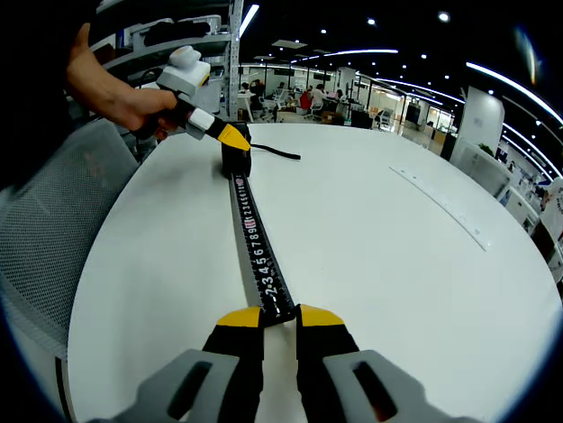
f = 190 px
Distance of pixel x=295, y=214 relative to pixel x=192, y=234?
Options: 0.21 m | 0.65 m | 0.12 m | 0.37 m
0.12 m
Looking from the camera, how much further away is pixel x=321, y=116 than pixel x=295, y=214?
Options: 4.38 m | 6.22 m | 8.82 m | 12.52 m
4.38 m
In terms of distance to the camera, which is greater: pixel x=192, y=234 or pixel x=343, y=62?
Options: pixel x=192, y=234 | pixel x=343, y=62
pixel x=343, y=62
